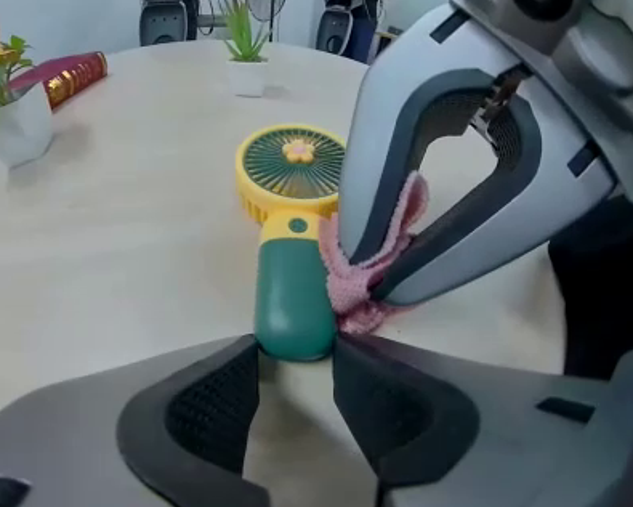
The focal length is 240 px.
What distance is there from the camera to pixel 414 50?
0.069 m

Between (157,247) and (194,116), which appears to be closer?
(157,247)

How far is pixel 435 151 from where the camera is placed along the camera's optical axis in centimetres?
26.7

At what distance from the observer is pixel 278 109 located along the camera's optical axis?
0.260 metres

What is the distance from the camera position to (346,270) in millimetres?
100

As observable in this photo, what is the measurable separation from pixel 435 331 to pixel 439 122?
0.376 ft

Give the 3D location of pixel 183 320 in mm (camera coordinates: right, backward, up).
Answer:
(-68, -116, -36)

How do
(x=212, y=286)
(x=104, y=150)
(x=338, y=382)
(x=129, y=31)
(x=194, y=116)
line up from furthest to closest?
(x=129, y=31) → (x=194, y=116) → (x=104, y=150) → (x=212, y=286) → (x=338, y=382)

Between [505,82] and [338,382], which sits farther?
[338,382]

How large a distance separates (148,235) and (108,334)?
67 millimetres

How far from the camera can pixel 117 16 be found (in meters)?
1.129

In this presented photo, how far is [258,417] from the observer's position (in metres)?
0.099

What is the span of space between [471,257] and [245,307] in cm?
10.7

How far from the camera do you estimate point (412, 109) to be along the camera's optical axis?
0.077m

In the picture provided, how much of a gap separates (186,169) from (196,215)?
5.6cm

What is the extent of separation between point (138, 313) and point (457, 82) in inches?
7.00

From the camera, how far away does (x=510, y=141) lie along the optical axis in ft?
0.229

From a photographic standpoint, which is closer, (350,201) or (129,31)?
(350,201)

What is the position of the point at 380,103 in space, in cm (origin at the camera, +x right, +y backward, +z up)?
(2.6, -8.1, 5.6)

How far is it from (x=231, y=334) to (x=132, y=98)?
0.349m

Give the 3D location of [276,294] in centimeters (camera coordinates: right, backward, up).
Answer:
(-1.7, -10.7, -1.8)

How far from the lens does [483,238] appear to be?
0.257 ft

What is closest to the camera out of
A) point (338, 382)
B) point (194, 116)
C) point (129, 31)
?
point (338, 382)
